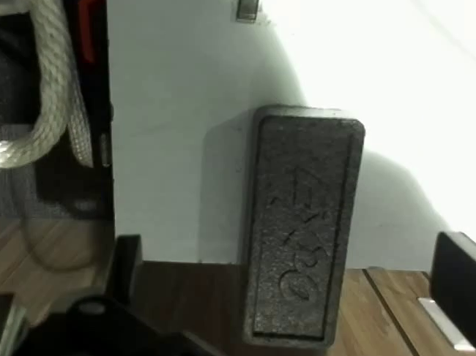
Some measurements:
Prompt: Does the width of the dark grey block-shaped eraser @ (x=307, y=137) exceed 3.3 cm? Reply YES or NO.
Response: YES

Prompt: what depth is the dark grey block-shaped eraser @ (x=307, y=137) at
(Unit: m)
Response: 0.254 m

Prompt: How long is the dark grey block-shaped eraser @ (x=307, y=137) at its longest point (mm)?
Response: 128 mm

